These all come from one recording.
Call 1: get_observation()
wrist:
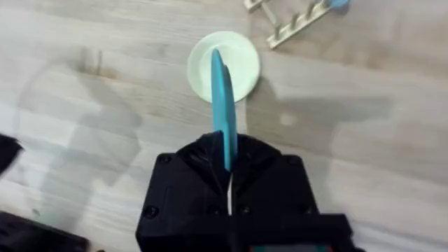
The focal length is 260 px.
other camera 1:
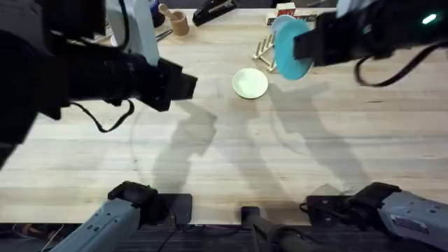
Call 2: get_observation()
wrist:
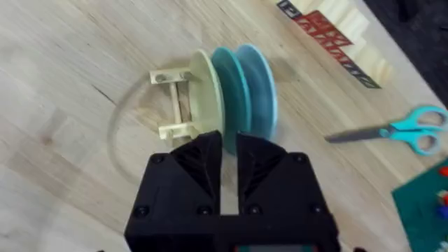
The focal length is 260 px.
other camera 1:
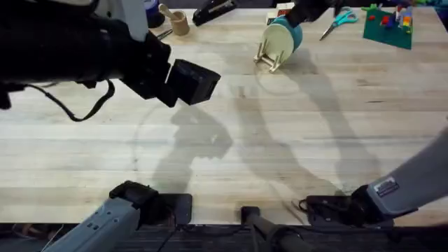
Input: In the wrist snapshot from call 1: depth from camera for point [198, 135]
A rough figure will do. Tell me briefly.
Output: Approximately 42 cm.
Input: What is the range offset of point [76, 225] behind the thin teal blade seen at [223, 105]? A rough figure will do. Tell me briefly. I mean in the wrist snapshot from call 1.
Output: Roughly 29 cm farther from the camera.
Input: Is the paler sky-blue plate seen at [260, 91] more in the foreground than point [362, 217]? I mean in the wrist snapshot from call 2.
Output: Yes
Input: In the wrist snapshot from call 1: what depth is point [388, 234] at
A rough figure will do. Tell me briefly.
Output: Point [388, 234] sits about 38 cm away.
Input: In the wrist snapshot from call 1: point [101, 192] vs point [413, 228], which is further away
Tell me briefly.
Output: Point [101, 192] is further away.
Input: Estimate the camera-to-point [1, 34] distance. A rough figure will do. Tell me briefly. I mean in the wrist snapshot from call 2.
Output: About 27 cm from the camera.
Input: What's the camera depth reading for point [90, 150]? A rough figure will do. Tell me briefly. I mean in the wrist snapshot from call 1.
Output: Depth: 45 cm.
